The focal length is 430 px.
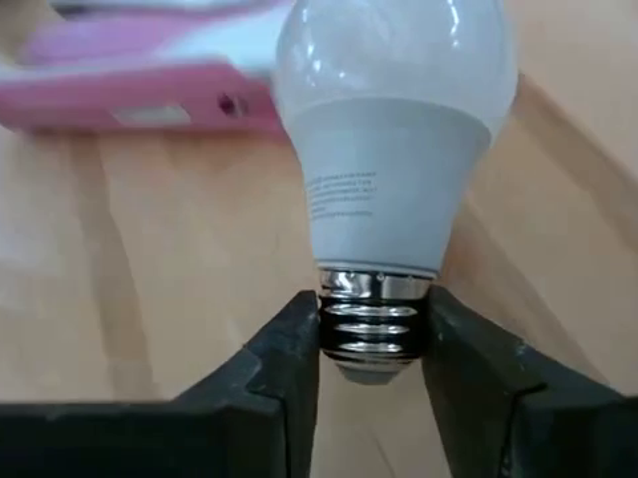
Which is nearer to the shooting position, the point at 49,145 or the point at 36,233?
the point at 36,233

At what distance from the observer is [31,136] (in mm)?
216

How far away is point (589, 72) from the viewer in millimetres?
140

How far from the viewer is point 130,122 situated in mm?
180

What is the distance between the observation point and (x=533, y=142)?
0.14 metres

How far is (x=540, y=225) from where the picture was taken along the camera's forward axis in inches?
4.89

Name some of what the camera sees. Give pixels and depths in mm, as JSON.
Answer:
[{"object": "lightbulb", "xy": [383, 146], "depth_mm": 90}]

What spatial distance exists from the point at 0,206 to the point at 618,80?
0.25 meters

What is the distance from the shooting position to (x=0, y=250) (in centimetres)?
18.9

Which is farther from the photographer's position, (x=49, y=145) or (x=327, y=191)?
(x=49, y=145)

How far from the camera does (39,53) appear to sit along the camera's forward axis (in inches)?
7.36

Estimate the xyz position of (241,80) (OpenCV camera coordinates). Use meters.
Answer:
(-0.025, -0.051, 0.142)

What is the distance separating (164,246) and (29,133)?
11.5 centimetres

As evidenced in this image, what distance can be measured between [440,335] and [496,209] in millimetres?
59

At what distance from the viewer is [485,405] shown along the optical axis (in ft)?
0.23

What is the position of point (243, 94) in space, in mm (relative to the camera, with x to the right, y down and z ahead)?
(-25, -49, 148)

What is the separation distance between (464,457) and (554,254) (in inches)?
2.63
